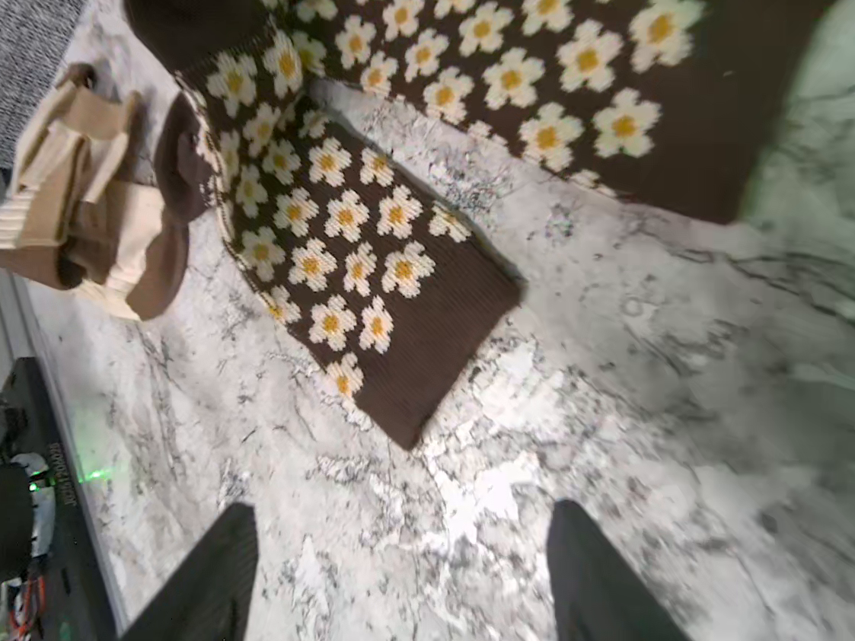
The gripper is lined up with the flowered sock at <596, 38> once it moves 60 mm to the right and 70 mm up.
The forward distance from the fingertips along the tool axis to the flowered sock at <596, 38> is 110 mm.
